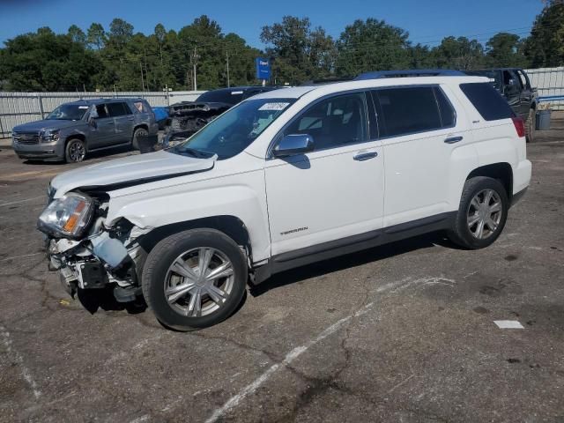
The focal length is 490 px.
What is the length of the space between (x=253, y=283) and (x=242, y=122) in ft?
5.12

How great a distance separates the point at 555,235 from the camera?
5859 millimetres

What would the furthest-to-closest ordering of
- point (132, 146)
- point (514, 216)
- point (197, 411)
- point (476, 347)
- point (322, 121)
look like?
point (132, 146), point (514, 216), point (322, 121), point (476, 347), point (197, 411)

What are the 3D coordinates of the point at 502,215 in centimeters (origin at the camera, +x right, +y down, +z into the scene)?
(246, 4, 543)

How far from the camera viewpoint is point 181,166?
3869 mm

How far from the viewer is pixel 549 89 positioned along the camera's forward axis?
34.2 m

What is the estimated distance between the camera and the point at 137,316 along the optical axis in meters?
4.13

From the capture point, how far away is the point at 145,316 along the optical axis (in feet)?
13.5

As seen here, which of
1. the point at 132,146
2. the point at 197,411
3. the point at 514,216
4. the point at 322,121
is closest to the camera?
the point at 197,411

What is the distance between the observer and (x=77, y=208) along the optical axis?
362cm

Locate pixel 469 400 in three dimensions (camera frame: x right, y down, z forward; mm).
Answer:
(1089, 1099, 2838)

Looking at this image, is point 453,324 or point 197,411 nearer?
point 197,411

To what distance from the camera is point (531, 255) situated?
523 cm

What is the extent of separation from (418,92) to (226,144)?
6.61ft

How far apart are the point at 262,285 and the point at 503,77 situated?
460 inches

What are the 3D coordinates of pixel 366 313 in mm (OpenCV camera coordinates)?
(690, 835, 4004)

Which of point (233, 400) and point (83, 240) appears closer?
point (233, 400)

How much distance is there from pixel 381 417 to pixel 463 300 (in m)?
1.78

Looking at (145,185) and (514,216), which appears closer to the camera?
(145,185)

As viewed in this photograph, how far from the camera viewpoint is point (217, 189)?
376 centimetres

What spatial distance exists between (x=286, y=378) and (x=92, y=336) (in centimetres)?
166

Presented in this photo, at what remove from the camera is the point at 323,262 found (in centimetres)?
526

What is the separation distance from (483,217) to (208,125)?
3.12 m
